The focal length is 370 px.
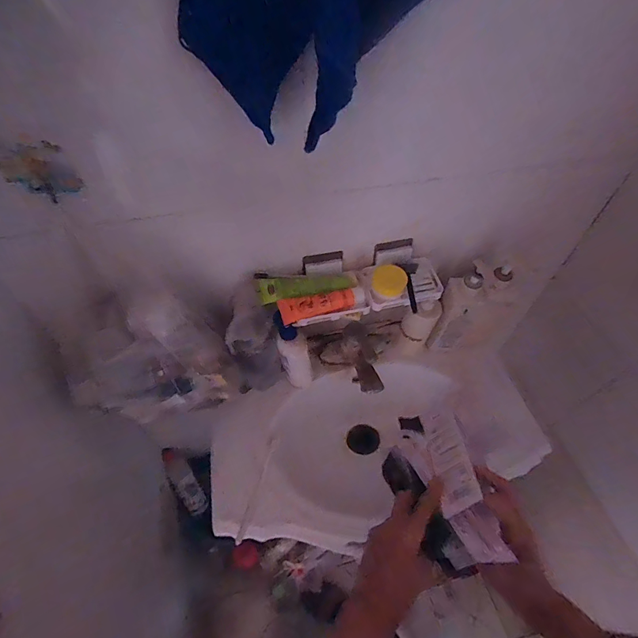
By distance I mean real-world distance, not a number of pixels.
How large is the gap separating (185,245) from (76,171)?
15.1 centimetres

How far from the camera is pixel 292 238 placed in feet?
1.965

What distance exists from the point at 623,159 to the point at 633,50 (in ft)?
0.512

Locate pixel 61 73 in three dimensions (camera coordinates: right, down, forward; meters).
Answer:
(-0.268, -0.255, 0.386)

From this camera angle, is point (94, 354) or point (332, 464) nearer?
point (94, 354)

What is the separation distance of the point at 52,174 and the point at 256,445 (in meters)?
0.497

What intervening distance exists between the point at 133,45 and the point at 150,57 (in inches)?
0.75

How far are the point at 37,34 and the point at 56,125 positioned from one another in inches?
3.16

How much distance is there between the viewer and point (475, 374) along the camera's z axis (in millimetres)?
774

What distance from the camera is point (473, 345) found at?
77.0 centimetres

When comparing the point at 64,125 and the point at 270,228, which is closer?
the point at 64,125

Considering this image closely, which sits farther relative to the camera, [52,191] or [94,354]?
[94,354]

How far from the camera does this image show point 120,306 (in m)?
0.496

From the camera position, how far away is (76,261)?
1.526 feet

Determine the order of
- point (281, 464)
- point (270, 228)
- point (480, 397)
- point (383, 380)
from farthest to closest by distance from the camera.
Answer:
point (383, 380), point (480, 397), point (281, 464), point (270, 228)

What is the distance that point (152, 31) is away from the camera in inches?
16.24

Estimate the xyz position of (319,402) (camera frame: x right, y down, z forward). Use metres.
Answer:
(0.001, 0.189, 0.832)

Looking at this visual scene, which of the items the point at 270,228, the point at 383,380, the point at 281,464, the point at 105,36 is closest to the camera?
the point at 105,36

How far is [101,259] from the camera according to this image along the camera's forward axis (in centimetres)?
47.3

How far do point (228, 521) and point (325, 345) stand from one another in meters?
0.361

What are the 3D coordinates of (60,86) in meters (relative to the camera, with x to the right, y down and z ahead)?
(-0.271, -0.244, 0.387)

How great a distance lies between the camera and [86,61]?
1.298 ft

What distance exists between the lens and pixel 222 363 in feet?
1.938
